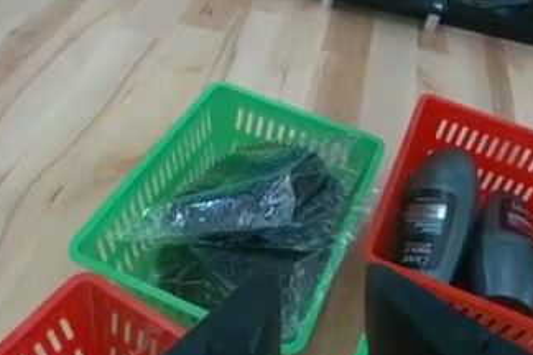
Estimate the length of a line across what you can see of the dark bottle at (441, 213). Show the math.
True span: about 4.0 cm
Endpoints: (403, 205), (472, 220)
Span in the image = sqrt((472 - 403)^2 + (220 - 205)^2) = 71 px
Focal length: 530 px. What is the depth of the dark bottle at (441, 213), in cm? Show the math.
Depth = focal length * true span / span in the image = 530 * 4.0 / 71 = 29.9 cm
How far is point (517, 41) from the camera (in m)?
0.542
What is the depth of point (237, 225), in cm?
24.4
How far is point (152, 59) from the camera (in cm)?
43.8
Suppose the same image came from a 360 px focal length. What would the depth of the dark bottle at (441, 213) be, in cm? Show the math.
Depth = focal length * true span / span in the image = 360 * 4.0 / 71 = 20.3 cm
